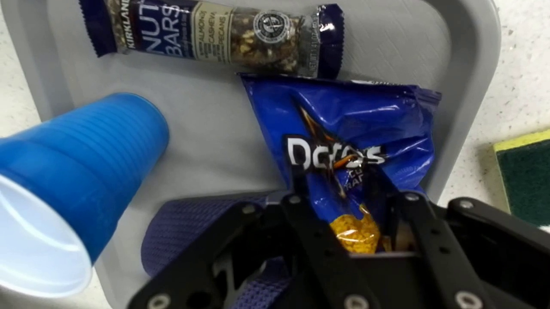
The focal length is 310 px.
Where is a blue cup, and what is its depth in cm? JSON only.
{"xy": [77, 161], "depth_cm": 15.8}
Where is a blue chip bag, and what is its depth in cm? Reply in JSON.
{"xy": [338, 125], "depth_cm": 16.9}
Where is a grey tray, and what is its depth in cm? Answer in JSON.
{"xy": [421, 43], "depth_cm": 18.7}
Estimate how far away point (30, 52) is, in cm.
21.8
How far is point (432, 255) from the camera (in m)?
0.085
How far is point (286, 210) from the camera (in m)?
0.115
